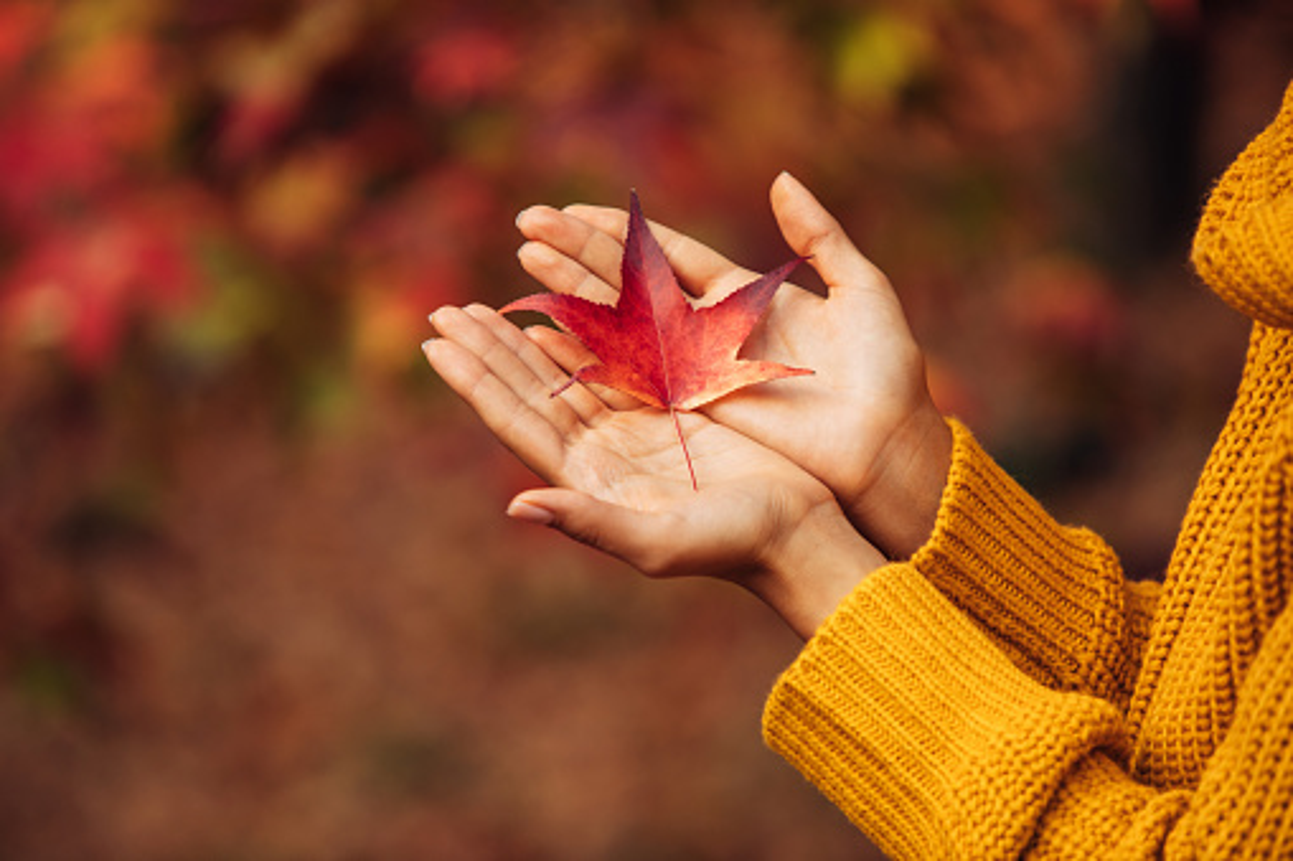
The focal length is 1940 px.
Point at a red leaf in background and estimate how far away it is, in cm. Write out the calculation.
Position in the image: (666, 331)
Edge pixels: (506, 306), (811, 372)
Apparent span = sqrt((811 - 506)**2 + (372 - 306)**2) = 312 px
True span ~ 11.5 cm
Distance = focal length * true span / apparent span = 1940 * 11.5 / 312 = 71.5 cm
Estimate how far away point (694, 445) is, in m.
0.704
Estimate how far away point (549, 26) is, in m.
0.901
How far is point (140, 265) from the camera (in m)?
0.861
